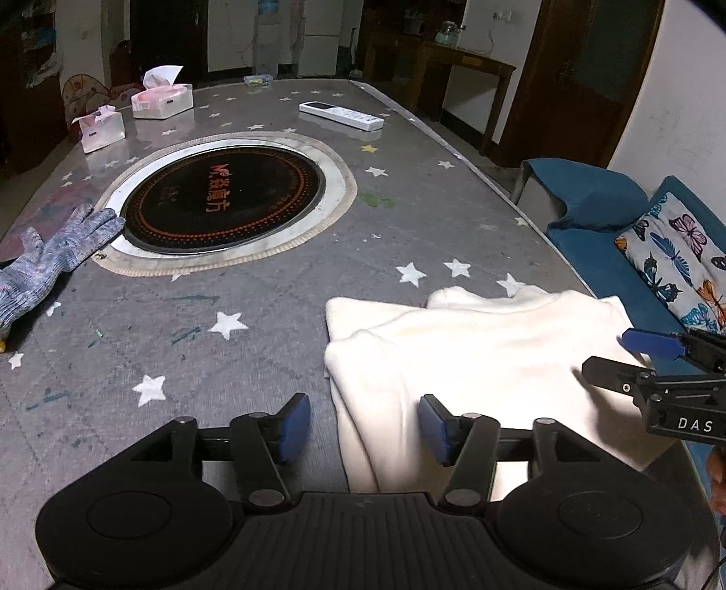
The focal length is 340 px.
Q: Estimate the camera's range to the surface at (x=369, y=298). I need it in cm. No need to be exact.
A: It's about 24 centimetres away.
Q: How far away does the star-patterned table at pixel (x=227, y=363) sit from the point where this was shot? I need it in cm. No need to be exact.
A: Estimated at 19 centimetres.
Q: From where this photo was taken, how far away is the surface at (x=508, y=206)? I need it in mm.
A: Approximately 374 millimetres.
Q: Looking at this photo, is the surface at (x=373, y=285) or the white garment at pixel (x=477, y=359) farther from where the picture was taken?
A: The surface at (x=373, y=285) is further away.
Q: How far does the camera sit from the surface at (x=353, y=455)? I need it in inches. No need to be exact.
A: 6 inches from the camera.
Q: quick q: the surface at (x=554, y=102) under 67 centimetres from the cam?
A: No.
